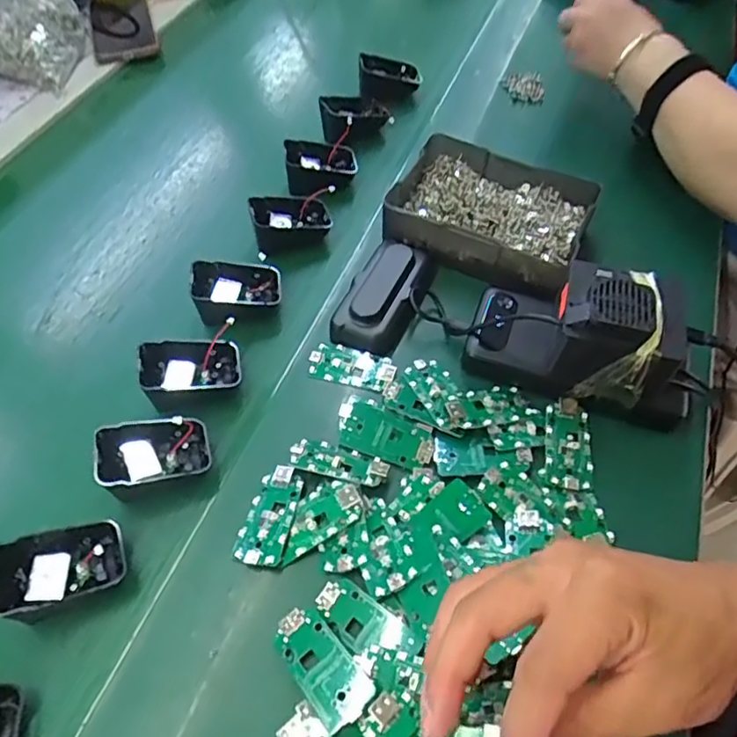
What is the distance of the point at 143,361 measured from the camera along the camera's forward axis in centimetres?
41.6

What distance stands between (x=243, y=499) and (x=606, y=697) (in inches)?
9.47

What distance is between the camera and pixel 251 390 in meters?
0.442

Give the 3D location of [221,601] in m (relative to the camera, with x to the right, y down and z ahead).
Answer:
(-0.087, 0.137, 0.350)

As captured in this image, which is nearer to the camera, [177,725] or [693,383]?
[177,725]

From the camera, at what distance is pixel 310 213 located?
21.35 inches

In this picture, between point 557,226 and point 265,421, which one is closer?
point 265,421

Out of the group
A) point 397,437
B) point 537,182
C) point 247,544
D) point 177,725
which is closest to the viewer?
point 177,725

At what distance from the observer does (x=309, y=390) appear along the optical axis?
0.435 m

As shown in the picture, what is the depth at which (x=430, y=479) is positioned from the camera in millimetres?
387

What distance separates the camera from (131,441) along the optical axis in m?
0.397

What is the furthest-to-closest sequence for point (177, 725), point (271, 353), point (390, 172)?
1. point (390, 172)
2. point (271, 353)
3. point (177, 725)

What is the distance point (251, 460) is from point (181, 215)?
11.41 inches

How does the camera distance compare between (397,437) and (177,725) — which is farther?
(397,437)

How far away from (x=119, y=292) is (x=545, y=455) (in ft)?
1.234

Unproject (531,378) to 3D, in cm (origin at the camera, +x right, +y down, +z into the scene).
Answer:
(11.6, 0.7, 42.3)

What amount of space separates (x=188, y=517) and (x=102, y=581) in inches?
2.48

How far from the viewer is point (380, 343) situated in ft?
1.461

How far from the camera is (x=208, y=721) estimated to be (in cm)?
31.3

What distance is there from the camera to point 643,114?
0.543 meters

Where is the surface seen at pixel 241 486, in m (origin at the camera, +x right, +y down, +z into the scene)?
(-0.085, 0.079, 0.397)

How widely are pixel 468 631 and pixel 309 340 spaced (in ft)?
0.895

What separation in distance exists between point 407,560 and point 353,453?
0.278ft
